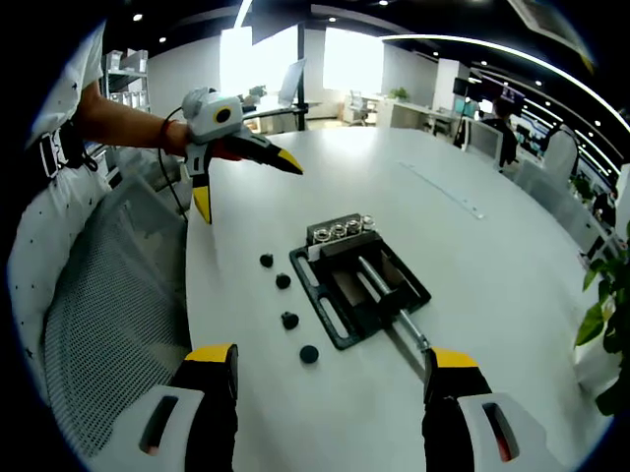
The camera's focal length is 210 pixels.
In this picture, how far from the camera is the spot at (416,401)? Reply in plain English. From the lens, the spot at (416,401) is about 6.3 inches away.
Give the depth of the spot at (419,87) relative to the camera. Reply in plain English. The camera sees the spot at (419,87) at a depth of 155.5 inches.
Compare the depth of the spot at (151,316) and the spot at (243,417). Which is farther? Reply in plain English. Of the spot at (151,316) and the spot at (243,417), the more distant from the viewpoint is the spot at (151,316).
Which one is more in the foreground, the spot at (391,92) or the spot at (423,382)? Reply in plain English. Of the spot at (391,92) and the spot at (423,382), the lower depth value goes to the spot at (423,382).
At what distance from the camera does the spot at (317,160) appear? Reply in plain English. From where the picture was taken, the spot at (317,160) is about 21.3 inches away.
